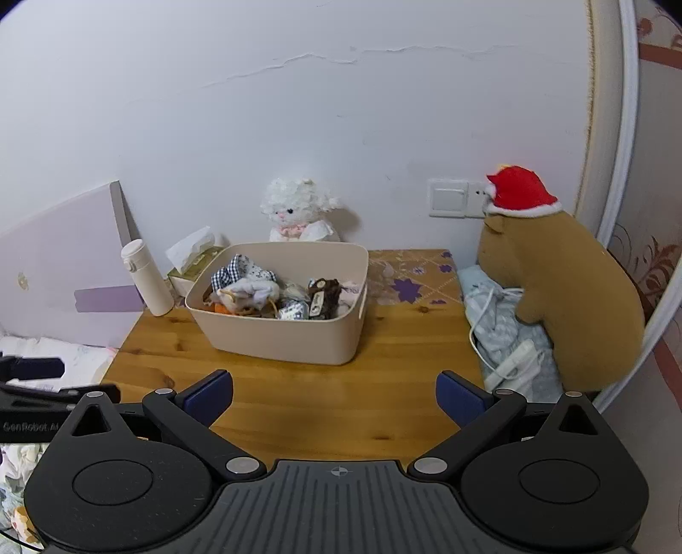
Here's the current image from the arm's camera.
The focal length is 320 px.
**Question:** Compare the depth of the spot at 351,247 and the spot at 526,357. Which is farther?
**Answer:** spot at 351,247

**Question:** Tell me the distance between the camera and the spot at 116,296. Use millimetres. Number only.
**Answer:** 780

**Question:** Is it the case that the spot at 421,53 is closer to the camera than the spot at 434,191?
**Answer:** yes

